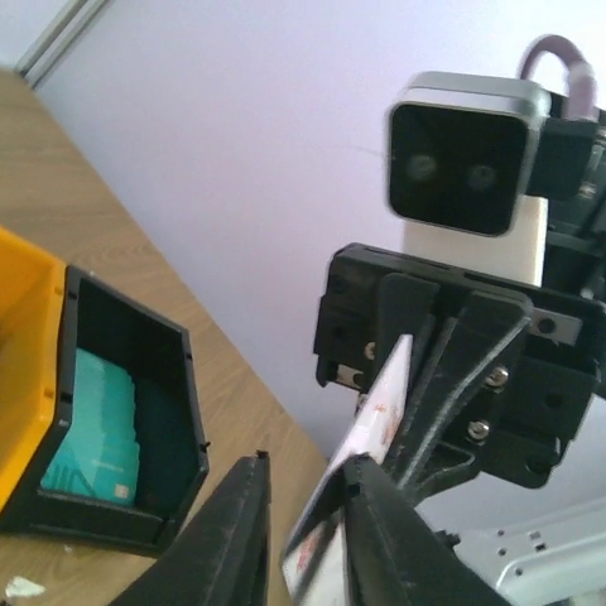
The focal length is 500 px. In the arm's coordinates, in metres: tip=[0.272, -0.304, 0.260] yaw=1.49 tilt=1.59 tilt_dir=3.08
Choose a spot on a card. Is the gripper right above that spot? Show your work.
Card: at (385, 398)
Where the gripper would land: left of the picture
Offset right in the picture ~ 0.007 m
Offset up in the picture ~ 0.021 m
Picture right, in the arm's axes = (cos(yaw), sin(yaw)) = (cos(1.49), sin(1.49)) = (0.081, 0.997)
Picture up, in the arm's axes = (-sin(yaw), cos(yaw)) = (-0.997, 0.081)
Move = offset right * picture right + offset up * picture up = 0.007 * (0.081, 0.997) + 0.021 * (-0.997, 0.081) = (-0.020, 0.009) m
Goal = tip + move = (0.272, -0.304) + (-0.020, 0.009) = (0.252, -0.295) m
Length of the move = sqrt((-0.020)**2 + 0.009**2) = 0.022 m
Lined up (within 0.02 m)? 0.022 >= 0.02, so no
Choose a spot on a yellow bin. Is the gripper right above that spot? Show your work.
Yellow bin: at (23, 366)
Where the gripper would land: left of the picture
Offset right in the picture ~ -0.048 m, after correcting for the viewing angle (in raw pixels, the point is right of the landing spot)
Offset up in the picture ~ 0.189 m
Picture right, in the arm's axes = (cos(yaw), sin(yaw)) = (cos(1.49), sin(1.49)) = (0.081, 0.997)
Picture up, in the arm's axes = (-sin(yaw), cos(yaw)) = (-0.997, 0.081)
Move = offset right * picture right + offset up * picture up = -0.048 * (0.081, 0.997) + 0.189 * (-0.997, 0.081) = (-0.192, -0.033) m
Goal = tip + move = (0.272, -0.304) + (-0.192, -0.033) = (0.080, -0.337) m
Length of the move = sqrt((-0.192)**2 + (-0.033)**2) = 0.195 m
Lined up (within 0.02 m)? 0.195 >= 0.02, so no
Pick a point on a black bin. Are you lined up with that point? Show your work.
Black bin: at (158, 417)
Where the gripper would land: left of the picture
Offset right in the picture ~ 0.053 m
Offset up in the picture ~ 0.257 m
Picture right, in the arm's axes = (cos(yaw), sin(yaw)) = (cos(1.49), sin(1.49)) = (0.081, 0.997)
Picture up, in the arm's axes = (-sin(yaw), cos(yaw)) = (-0.997, 0.081)
Move = offset right * picture right + offset up * picture up = 0.053 * (0.081, 0.997) + 0.257 * (-0.997, 0.081) = (-0.252, 0.074) m
Goal = tip + move = (0.272, -0.304) + (-0.252, 0.074) = (0.020, -0.230) m
Length of the move = sqrt((-0.252)**2 + 0.074**2) = 0.263 m
Lined up (within 0.02 m)? 0.263 >= 0.02, so no
